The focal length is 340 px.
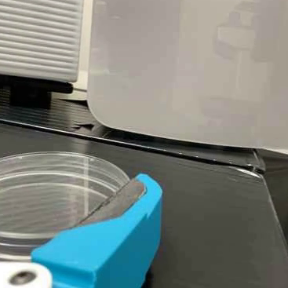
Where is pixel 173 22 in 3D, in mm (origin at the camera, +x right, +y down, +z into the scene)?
(22, -88, 250)

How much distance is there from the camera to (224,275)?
13.7cm

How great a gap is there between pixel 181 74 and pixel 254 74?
56mm

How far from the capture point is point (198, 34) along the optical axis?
0.831 feet

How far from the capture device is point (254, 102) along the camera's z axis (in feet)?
0.886

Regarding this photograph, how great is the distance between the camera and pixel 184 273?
135 millimetres

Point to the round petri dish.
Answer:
(32,199)

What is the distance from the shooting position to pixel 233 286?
13.2 centimetres

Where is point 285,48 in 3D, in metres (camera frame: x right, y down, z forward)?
(0.104, -0.070, 0.253)

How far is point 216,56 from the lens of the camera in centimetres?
25.9

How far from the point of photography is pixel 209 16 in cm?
24.8

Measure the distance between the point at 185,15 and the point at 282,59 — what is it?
79 millimetres

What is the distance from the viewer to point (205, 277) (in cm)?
13.5
